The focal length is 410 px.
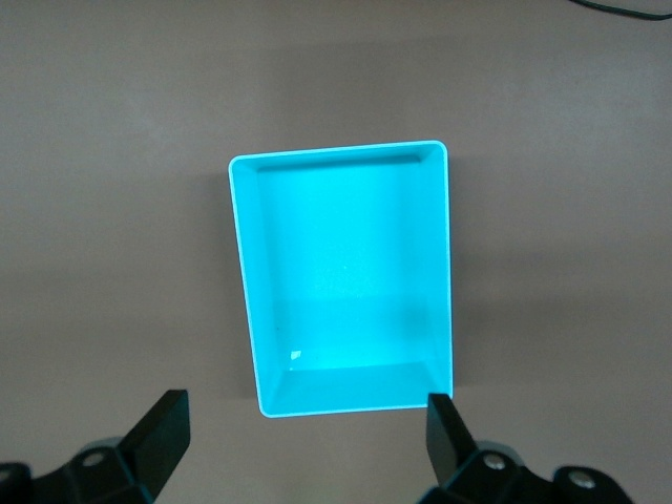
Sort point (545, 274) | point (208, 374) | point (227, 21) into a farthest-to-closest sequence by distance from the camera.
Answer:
1. point (208, 374)
2. point (545, 274)
3. point (227, 21)

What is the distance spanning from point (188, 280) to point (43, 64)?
0.334 meters

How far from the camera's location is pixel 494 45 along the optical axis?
50.8cm

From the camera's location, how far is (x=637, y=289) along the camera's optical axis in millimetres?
566

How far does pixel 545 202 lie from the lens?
54.5 cm

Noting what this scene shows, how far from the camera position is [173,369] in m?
0.602

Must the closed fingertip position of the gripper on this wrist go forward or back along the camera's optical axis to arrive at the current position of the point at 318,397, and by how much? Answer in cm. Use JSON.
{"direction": "forward", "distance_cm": 35.8}

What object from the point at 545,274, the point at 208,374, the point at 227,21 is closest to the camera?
the point at 227,21

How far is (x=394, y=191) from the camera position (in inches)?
21.26

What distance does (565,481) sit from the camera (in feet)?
0.316

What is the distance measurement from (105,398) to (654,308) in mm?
817

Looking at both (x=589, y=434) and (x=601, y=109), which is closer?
(x=601, y=109)

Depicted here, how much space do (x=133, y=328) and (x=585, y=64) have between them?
710mm

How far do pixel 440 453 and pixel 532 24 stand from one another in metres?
0.555

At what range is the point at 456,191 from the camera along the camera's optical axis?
21.42 inches

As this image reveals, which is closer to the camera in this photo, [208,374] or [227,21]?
[227,21]

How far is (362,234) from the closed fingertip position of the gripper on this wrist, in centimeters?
40.0

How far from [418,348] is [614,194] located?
337mm

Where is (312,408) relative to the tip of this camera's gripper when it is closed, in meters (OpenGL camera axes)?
(-0.022, -0.132, -0.337)

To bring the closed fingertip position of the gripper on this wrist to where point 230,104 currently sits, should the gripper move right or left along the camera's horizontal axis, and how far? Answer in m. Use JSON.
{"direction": "left", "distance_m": 0.130}

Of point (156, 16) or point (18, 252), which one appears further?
point (18, 252)

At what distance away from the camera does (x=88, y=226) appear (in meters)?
0.562

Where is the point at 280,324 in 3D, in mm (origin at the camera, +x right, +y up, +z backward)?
(-81, -101, -574)

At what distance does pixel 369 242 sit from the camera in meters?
0.553

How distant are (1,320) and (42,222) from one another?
16.6 centimetres

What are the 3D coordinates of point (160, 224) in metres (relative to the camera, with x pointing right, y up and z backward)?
(-0.247, 0.041, -0.560)

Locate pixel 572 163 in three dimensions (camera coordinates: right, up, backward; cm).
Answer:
(31.1, 12.0, -53.5)
